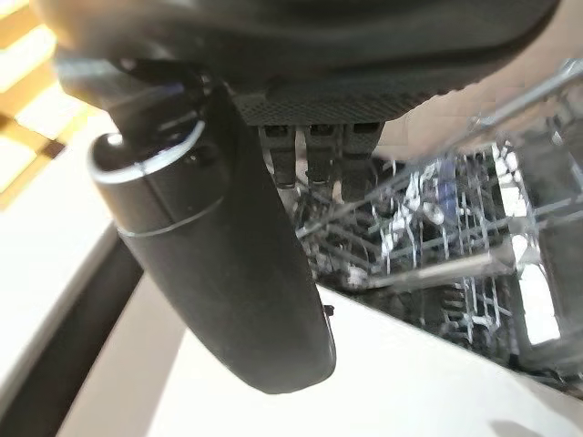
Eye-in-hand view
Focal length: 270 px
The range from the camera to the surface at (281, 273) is 6.7 cm.
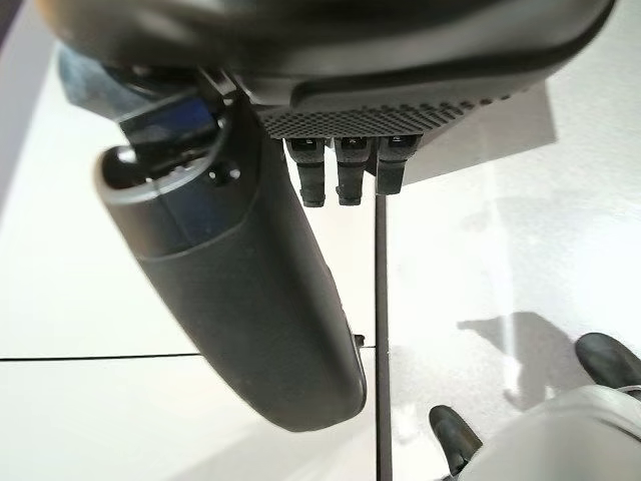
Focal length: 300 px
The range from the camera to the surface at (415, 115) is 7.2 cm.
